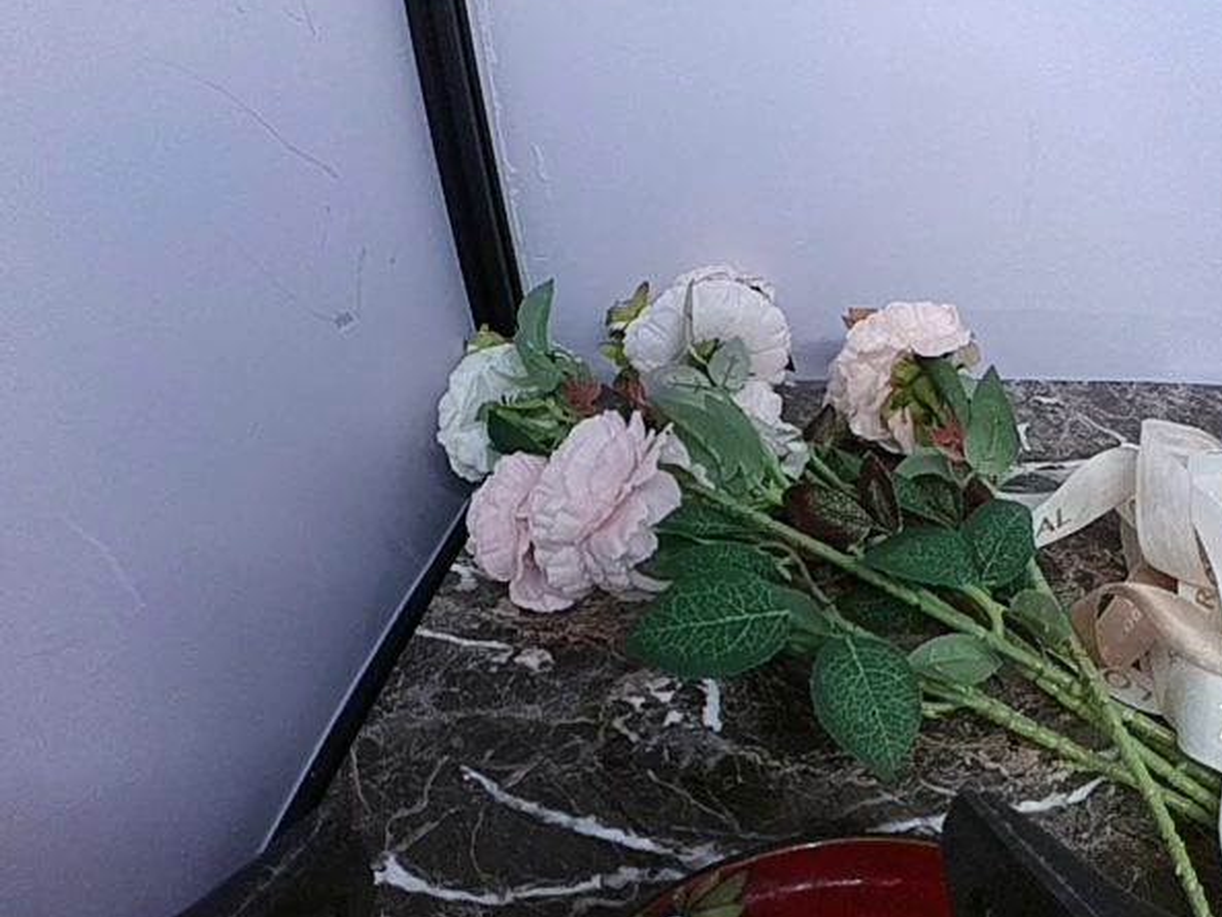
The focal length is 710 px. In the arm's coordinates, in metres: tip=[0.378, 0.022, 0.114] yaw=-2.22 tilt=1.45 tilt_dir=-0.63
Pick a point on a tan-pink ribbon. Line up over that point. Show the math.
Tan-pink ribbon: at (1124, 619)
Spot straight below the gripper: below the picture
Offset right in the picture ≈ 0.142 m
Offset up in the picture ≈ 0.083 m
Picture right, in the arm's axes = (cos(yaw), sin(yaw)) = (cos(-2.22), sin(-2.22)) = (-0.605, -0.797)
Picture up, in the arm's axes = (-sin(yaw), cos(yaw)) = (0.797, -0.605)
Move = offset right · picture right + offset up · picture up = 0.142 · (-0.605, -0.797) + 0.083 · (0.797, -0.605) = (-0.020, -0.163) m
Target = tip + move = (0.378, 0.022) + (-0.020, -0.163) = (0.358, -0.141) m
Length of the move = √((-0.020)² + (-0.163)²) = 0.164 m
Lined up already (within 0.02 m)? 0.164 ≥ 0.02, so no
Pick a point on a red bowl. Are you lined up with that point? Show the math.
Red bowl: at (825, 905)
Spot straight below the gripper: below the picture
Offset right in the picture ≈ 0.035 m
Offset up in the picture ≈ 0.029 m
Picture right, in the arm's axes = (cos(yaw), sin(yaw)) = (cos(-2.22), sin(-2.22)) = (-0.605, -0.797)
Picture up, in the arm's axes = (-sin(yaw), cos(yaw)) = (0.797, -0.605)
Move = offset right · picture right + offset up · picture up = 0.035 · (-0.605, -0.797) + 0.029 · (0.797, -0.605) = (0.002, -0.045) m
Target = tip + move = (0.378, 0.022) + (0.002, -0.045) = (0.380, -0.023) m
Length of the move = √(0.002² + (-0.045)²) = 0.045 m
Lined up (within 0.02 m)? 0.045 ≥ 0.02, so no
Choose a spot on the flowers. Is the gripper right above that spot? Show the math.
Flowers: at (699, 462)
Spot straight below the gripper: below the picture
Offset right in the picture ≈ 0.013 m
Offset up in the picture ≈ 0.207 m
Picture right, in the arm's axes = (cos(yaw), sin(yaw)) = (cos(-2.22), sin(-2.22)) = (-0.605, -0.797)
Picture up, in the arm's axes = (-sin(yaw), cos(yaw)) = (0.797, -0.605)
Move = offset right · picture right + offset up · picture up = 0.013 · (-0.605, -0.797) + 0.207 · (0.797, -0.605) = (0.157, -0.136) m
Target = tip + move = (0.378, 0.022) + (0.157, -0.136) = (0.535, -0.114) m
Length of the move = √(0.157² + (-0.136)²) = 0.208 m
Lined up (within 0.02 m)? 0.208 ≥ 0.02, so no
